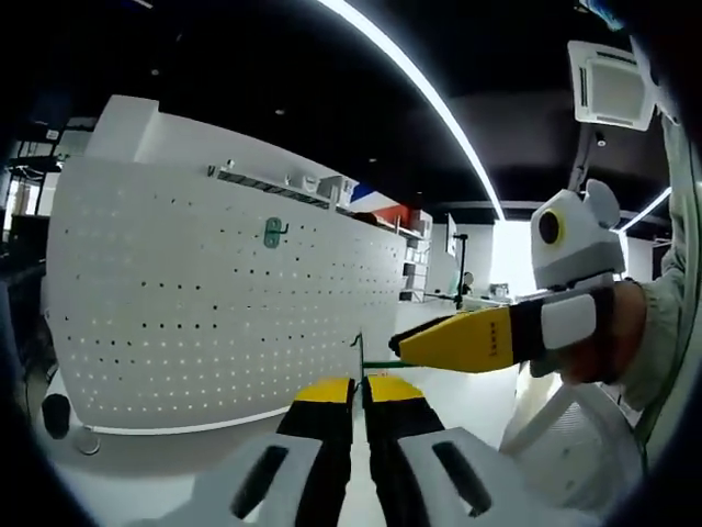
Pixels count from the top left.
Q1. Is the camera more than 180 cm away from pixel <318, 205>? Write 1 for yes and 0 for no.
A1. 1

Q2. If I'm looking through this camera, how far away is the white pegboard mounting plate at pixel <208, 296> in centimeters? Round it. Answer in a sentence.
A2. It's about 26 cm away.

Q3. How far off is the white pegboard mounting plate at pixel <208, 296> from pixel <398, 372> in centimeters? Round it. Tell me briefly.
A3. Roughly 53 cm in a straight line.

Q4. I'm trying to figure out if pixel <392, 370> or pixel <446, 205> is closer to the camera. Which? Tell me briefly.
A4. Going with pixel <392, 370>.

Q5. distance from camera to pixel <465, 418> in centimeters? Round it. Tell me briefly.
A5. About 36 cm.

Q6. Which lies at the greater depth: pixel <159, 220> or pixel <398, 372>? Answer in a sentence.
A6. That's pixel <398, 372>.

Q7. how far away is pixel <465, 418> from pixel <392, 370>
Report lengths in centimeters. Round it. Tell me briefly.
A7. Somewhere around 28 cm.

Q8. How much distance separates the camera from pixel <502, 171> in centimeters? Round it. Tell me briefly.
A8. About 301 cm.

